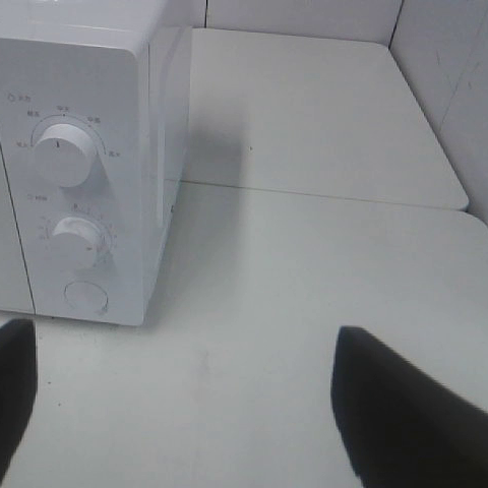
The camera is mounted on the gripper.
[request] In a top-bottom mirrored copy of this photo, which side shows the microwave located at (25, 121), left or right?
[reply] Left
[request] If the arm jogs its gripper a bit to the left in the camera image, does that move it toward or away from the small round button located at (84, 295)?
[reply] Toward
